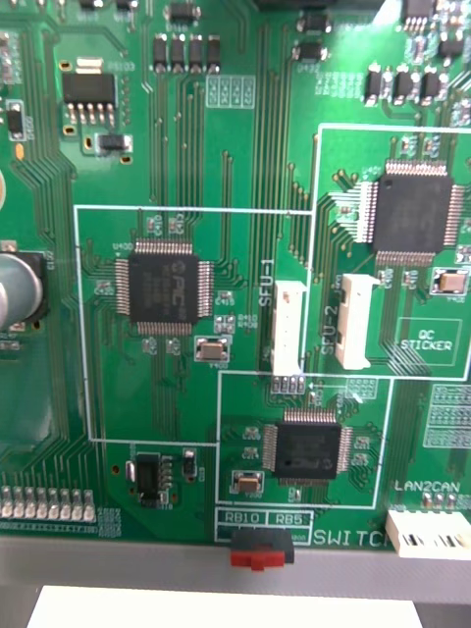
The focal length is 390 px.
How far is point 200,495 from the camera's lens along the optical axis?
0.209ft

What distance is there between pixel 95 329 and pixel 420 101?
0.054 meters

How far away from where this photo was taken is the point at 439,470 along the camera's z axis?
0.062 m

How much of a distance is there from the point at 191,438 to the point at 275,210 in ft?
0.121

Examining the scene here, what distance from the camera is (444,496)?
0.063 metres

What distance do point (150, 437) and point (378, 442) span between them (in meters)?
0.036

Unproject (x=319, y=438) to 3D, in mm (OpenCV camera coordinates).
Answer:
(14, 19, 60)

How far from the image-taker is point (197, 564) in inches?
2.65

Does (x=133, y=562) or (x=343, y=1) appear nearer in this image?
(x=343, y=1)

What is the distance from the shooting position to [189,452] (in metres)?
0.062

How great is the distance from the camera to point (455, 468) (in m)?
0.062

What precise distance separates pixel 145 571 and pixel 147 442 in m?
0.026

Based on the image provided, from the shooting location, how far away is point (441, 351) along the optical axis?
0.187 ft

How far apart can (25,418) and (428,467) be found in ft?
0.214

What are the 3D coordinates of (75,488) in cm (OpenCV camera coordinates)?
(-2.6, 2.9, 6.4)

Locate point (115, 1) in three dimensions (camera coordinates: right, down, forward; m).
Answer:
(-0.014, -0.039, 0.047)

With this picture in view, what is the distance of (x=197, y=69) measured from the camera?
0.049m

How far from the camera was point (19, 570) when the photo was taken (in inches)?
2.71

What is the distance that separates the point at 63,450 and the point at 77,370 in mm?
15

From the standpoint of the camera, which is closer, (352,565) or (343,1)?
(343,1)
